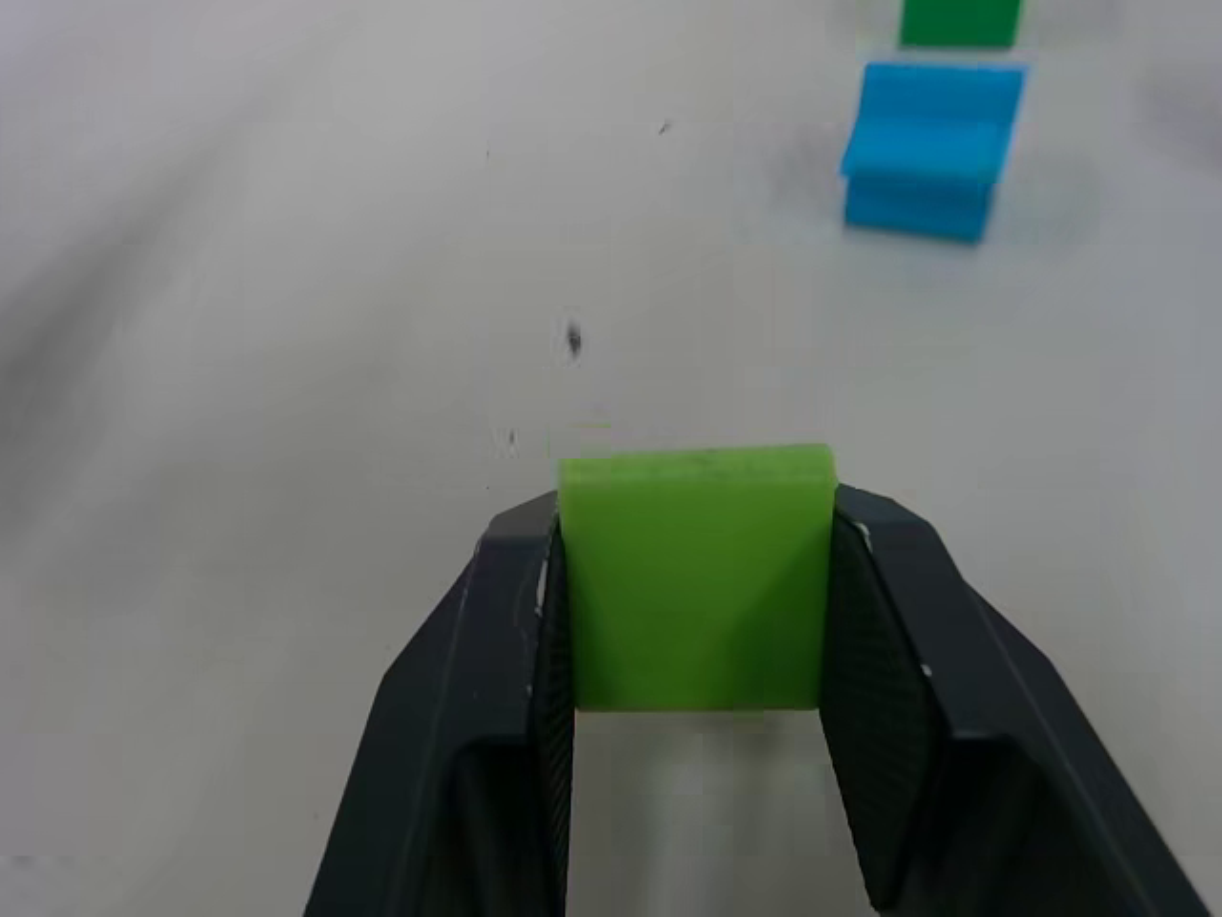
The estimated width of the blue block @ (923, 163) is 3.0 cm.
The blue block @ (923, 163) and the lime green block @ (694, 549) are 11.3 cm apart.
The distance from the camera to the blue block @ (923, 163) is 15.1 cm.
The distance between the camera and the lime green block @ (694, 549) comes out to 8.0 cm.
